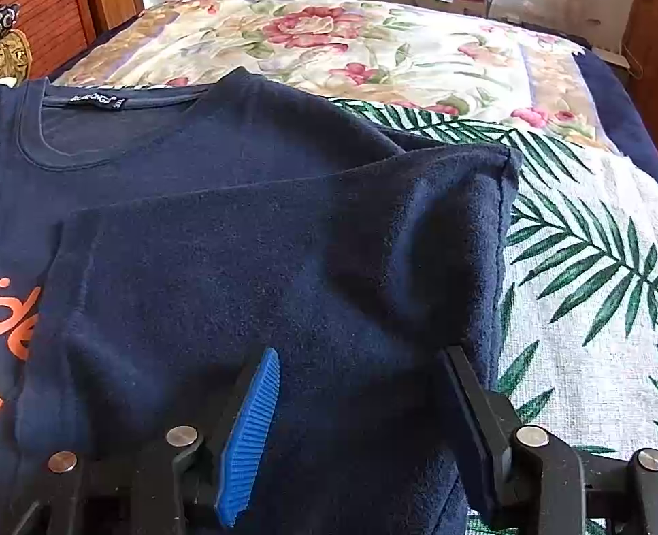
In the depth comparison of the spot at pixel <137, 212> and the spot at pixel <377, 420>, the closer one is the spot at pixel <377, 420>.
In camera coordinates, the spot at pixel <440, 198> has a depth of 0.150 m.
Along the camera's viewing axis, the spot at pixel <225, 257> is 0.151 m out.
As far as I can tell, the spot at pixel <207, 352> is 0.127 m from the camera.
The camera depth at the spot at pixel <542, 269> is 0.148 m.
